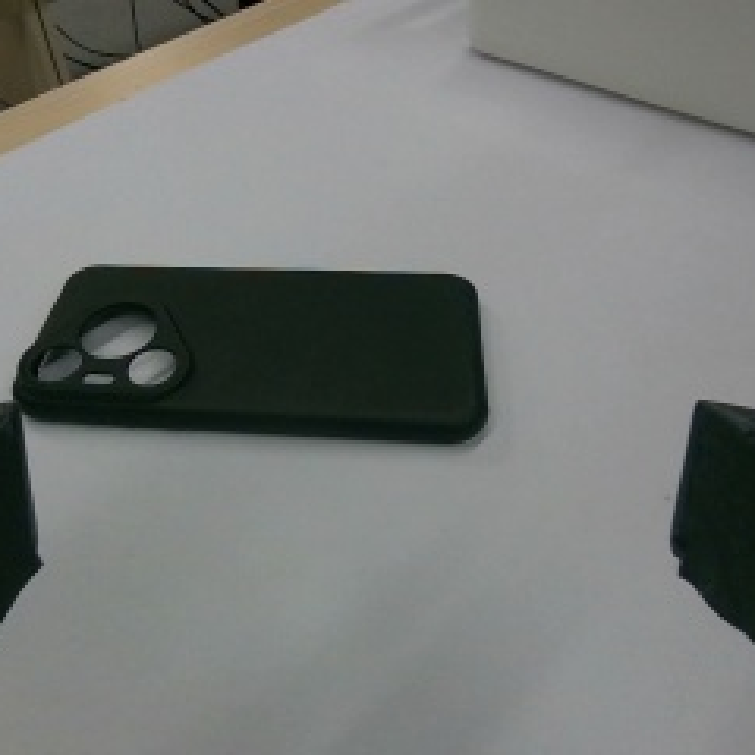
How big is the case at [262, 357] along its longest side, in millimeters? ~162 mm
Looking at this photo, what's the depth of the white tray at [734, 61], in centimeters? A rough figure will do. ~32 cm
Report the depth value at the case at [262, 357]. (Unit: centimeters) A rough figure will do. ~24 cm
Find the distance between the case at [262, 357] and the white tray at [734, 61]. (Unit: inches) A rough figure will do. ~11 in
